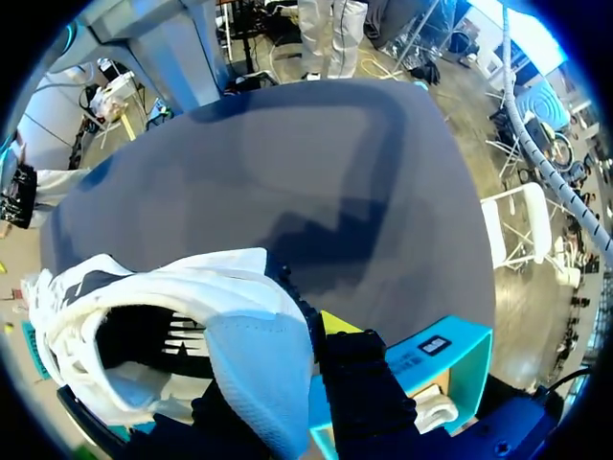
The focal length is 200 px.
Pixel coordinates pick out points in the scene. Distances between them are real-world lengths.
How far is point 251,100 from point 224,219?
286mm

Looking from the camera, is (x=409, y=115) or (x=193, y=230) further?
(x=409, y=115)

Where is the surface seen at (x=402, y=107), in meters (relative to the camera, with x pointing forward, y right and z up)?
(0.415, 0.260, 0.338)

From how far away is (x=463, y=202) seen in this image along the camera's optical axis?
0.401 m

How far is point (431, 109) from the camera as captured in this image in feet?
1.403

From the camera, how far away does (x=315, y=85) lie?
39.9cm

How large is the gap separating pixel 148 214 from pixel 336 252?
1.303 ft

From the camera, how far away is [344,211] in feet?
1.213

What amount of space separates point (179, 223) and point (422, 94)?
74.1 centimetres

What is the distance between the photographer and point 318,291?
1.151ft

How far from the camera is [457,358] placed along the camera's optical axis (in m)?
0.217

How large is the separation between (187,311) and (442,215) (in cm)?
49.3

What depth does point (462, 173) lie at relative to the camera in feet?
1.351

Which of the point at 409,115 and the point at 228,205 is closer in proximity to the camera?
the point at 228,205

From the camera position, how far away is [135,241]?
1.075 feet

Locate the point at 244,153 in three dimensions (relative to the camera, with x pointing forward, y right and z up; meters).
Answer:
(0.366, -0.119, 0.160)

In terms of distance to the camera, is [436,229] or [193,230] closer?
[193,230]

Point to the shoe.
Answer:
[191, 316]
